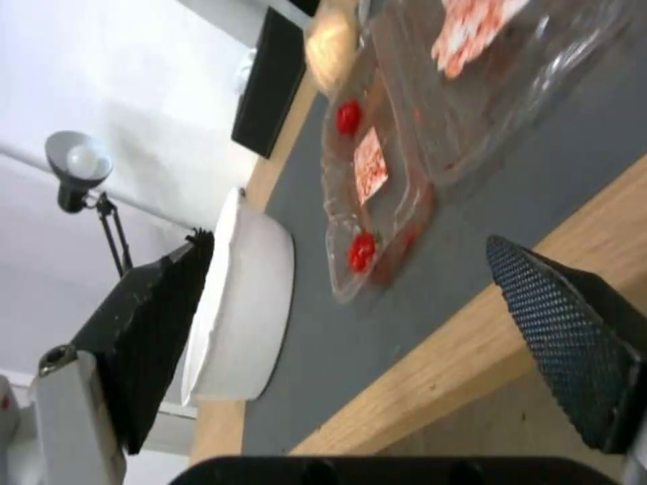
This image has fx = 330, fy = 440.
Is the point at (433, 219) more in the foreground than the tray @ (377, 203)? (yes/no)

Yes.

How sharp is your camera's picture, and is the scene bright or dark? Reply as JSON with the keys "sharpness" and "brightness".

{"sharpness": "slightly soft", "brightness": "bright"}

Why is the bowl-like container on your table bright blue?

The container on the table is actually white, not blue.

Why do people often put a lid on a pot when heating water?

A lid keeps heat and steam in, so the water boils faster.

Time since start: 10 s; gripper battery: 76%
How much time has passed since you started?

10 seconds have passed since the start.

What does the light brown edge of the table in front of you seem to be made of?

Wood

